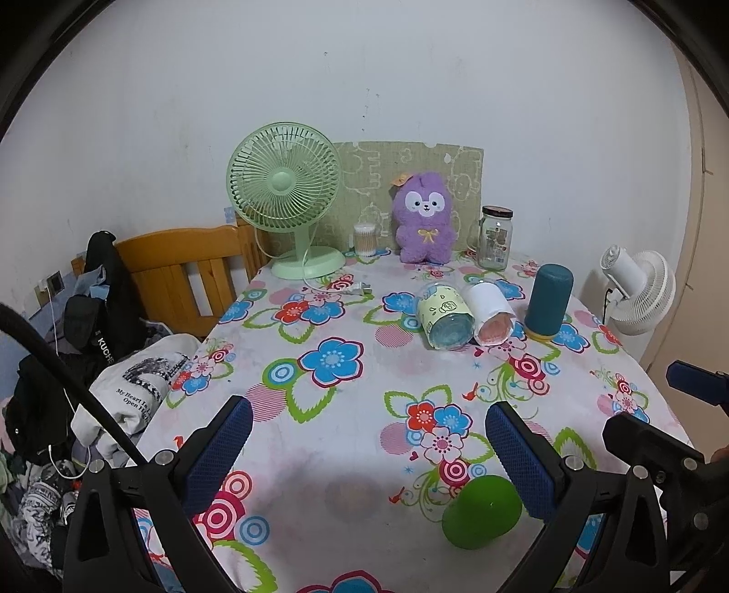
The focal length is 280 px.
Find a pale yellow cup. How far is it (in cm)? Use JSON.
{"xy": [445, 309], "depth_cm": 33.6}
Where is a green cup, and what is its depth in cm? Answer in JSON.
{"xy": [482, 512], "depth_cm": 14.3}
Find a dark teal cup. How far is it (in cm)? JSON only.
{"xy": [548, 302], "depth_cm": 33.7}
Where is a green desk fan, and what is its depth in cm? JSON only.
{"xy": [288, 196], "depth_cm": 45.3}
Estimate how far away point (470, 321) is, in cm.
33.9
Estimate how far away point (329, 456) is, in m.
0.237
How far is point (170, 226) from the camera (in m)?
0.659
